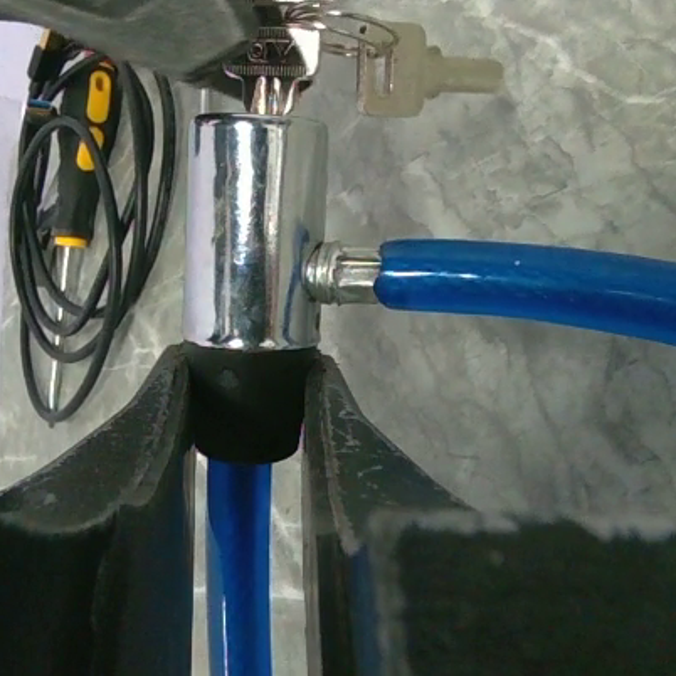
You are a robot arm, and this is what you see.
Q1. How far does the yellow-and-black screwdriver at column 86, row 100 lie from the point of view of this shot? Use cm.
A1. 38.9 centimeters

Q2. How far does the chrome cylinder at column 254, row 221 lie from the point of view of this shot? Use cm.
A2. 11.9 centimeters

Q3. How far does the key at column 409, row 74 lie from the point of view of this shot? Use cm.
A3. 14.7 centimeters

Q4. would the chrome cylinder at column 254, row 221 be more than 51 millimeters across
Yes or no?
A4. no

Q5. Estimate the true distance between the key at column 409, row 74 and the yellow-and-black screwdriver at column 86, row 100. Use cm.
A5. 28.2 centimeters

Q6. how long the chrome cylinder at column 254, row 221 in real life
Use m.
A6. 0.039 meters

